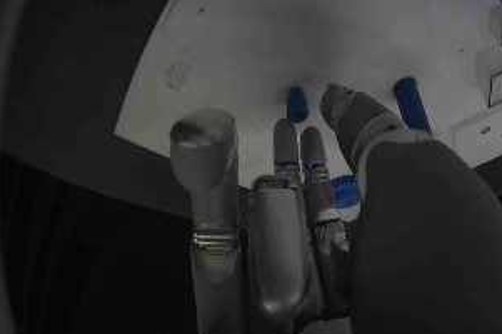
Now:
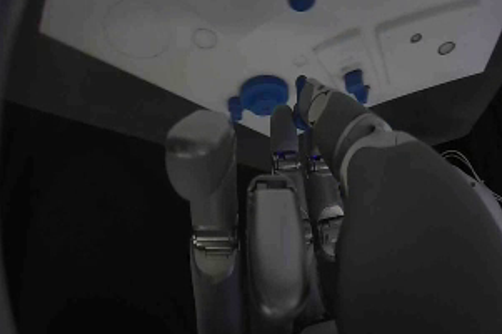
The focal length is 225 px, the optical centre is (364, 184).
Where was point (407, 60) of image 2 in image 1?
[475, 147]
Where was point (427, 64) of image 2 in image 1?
[492, 145]
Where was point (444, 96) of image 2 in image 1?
[501, 163]
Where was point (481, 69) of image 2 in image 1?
out of view
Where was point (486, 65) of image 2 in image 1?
out of view
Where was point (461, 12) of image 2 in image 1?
out of view
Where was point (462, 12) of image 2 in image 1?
out of view
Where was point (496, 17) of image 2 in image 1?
out of view
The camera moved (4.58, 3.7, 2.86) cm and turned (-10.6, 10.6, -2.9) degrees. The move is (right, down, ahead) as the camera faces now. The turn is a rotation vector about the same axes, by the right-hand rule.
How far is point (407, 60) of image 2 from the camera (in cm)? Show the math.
Match in image 1: (475, 147)
Lens distortion: too large to triangulate
Depth ≈ 26.7 cm
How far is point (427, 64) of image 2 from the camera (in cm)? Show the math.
Match in image 1: (492, 145)
Lens distortion: too large to triangulate
Depth ≈ 28.4 cm
